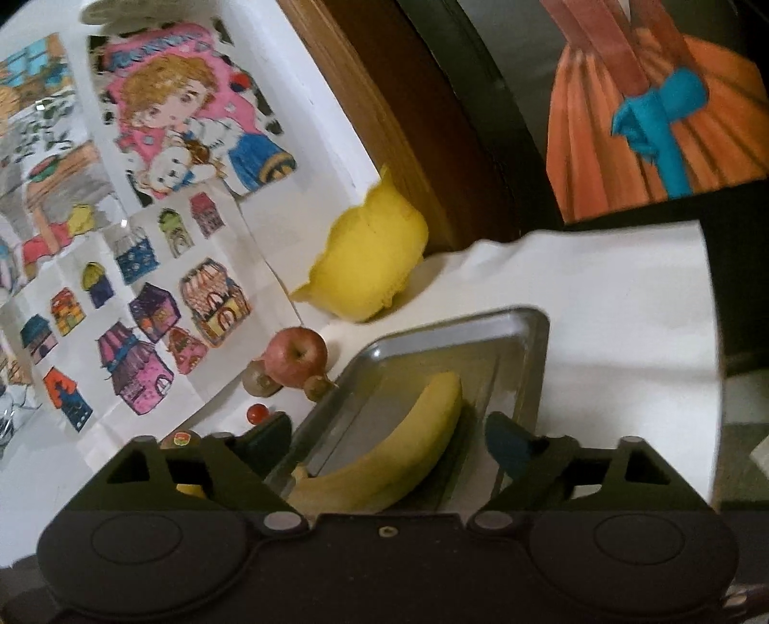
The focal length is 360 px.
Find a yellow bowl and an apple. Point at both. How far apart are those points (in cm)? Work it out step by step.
Yellow bowl: at (375, 243), depth ≈ 39.0 cm
Apple: at (294, 354), depth ≈ 38.3 cm
Difference across the image ≈ 15.0 cm
Depth difference = 39.0 - 38.3 = 0.7 cm
Total distance = sqrt(difference across the image^2 + depth difference^2) = sqrt(15.0^2 + 0.7^2) = 15.0 cm
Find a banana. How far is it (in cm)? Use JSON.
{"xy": [380, 477], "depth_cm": 19.5}
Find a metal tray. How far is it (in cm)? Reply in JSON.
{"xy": [498, 349], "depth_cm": 28.7}
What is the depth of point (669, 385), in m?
0.161
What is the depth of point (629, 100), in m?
0.454
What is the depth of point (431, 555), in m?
0.047
